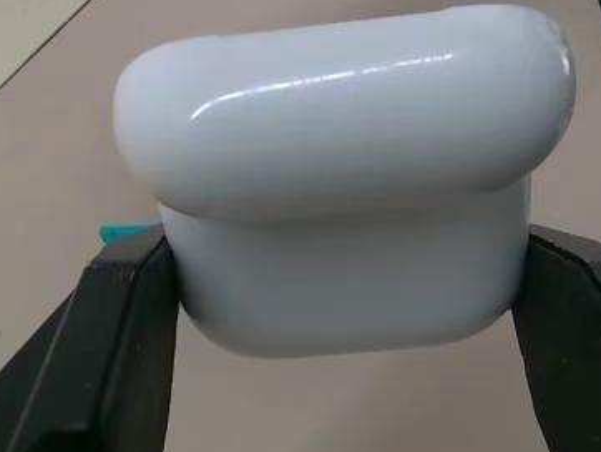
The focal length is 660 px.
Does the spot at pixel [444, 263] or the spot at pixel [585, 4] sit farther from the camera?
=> The spot at pixel [585, 4] is deeper.
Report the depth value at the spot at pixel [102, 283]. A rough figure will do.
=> Depth: 8 centimeters.
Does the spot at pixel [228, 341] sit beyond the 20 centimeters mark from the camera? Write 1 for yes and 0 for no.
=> 0
